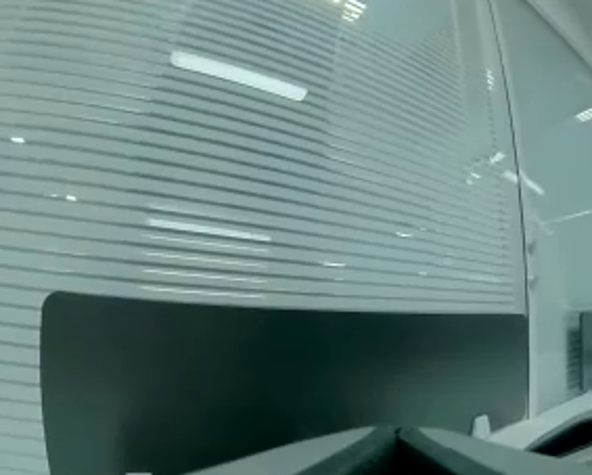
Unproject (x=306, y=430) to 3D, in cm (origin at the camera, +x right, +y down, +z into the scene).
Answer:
(0.2, 24.4, 36.8)

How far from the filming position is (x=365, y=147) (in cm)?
52.9

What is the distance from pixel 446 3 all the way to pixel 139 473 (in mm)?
1186

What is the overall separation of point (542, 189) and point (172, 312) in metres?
0.899

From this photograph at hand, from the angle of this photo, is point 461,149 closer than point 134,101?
No

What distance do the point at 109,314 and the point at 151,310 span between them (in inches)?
1.80

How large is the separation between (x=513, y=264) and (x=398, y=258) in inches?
12.99

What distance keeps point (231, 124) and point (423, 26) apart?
1.854 ft

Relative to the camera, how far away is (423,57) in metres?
0.637

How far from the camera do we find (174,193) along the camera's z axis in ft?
1.397

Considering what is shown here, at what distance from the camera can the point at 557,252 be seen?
0.659 metres

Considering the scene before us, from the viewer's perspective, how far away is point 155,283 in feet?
1.297

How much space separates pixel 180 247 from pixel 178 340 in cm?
11.7

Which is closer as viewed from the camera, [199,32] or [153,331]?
[153,331]

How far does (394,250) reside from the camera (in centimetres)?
50.1

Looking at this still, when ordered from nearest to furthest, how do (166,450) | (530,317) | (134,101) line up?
1. (166,450)
2. (134,101)
3. (530,317)

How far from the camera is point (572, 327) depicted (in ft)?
2.050

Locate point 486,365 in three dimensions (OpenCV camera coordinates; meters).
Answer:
(0.336, 0.235, 0.472)

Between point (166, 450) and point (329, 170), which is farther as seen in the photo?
point (329, 170)

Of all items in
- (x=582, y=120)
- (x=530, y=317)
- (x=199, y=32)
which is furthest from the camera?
(x=582, y=120)

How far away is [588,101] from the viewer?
3.280 feet

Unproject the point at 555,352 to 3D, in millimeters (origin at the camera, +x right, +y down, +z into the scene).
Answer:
(639, 292, 581)

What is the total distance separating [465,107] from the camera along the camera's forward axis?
64.6cm
